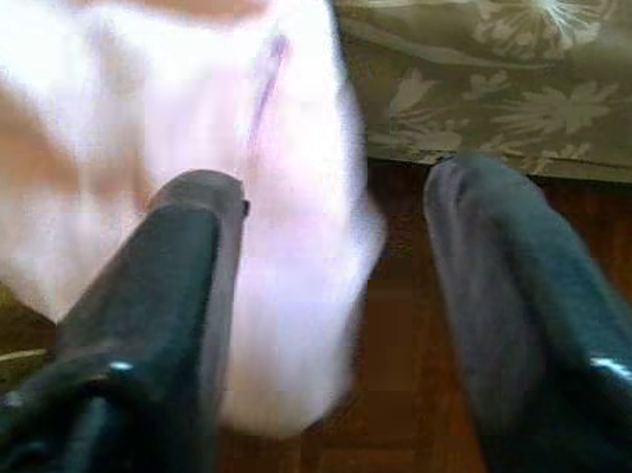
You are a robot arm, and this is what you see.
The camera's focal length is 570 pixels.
Prompt: From where this photo was taken, how far away is pixel 547,77?
[A] 787 millimeters
[B] 383 millimeters
Response: B

Prompt: Estimate the distance from the camera to pixel 517,226.
[A] 70 millimeters
[B] 43 millimeters
Response: A

Prompt: If I'm looking through this camera, how far away is pixel 425,66?
[A] 795 millimeters
[B] 370 millimeters
[C] 80 millimeters
[D] 172 millimeters
Response: B

Prompt: how far away is pixel 561,79 from pixel 547,241
[A] 189 millimeters
[B] 367 millimeters
Response: B

